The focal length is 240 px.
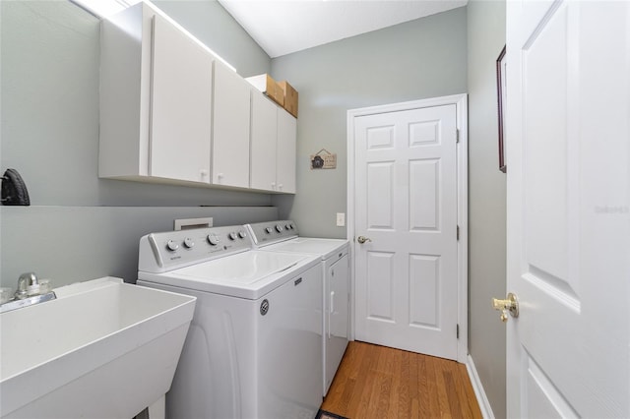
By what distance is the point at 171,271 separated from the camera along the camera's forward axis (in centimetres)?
114

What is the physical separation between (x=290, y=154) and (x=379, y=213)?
1.05 meters

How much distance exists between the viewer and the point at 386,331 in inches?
83.8

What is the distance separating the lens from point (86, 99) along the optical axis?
1147mm

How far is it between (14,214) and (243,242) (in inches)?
41.5

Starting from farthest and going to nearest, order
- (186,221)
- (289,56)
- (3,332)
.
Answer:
(289,56), (186,221), (3,332)

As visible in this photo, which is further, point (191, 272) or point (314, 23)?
point (314, 23)

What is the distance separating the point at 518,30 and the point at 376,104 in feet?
5.21

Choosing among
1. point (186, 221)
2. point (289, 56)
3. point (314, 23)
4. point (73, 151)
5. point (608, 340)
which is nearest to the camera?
point (608, 340)

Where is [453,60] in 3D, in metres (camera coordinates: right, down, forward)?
(1.16, -1.25, 1.98)

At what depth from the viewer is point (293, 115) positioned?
7.98 feet

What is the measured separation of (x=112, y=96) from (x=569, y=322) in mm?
1817

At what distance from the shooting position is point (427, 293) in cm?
203

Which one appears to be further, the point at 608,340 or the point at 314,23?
the point at 314,23

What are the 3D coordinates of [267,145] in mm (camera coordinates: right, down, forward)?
(-406, -549, 2010)

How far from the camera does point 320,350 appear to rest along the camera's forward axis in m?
1.45

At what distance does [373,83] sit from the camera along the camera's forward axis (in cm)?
223

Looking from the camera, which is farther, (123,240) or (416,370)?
(416,370)

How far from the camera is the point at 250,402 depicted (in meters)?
0.90

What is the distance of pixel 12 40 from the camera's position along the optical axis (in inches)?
36.5

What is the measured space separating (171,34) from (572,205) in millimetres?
1674

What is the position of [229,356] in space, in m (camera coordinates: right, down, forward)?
(-0.34, 0.58, 0.94)

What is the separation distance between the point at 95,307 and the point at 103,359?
1.61 ft
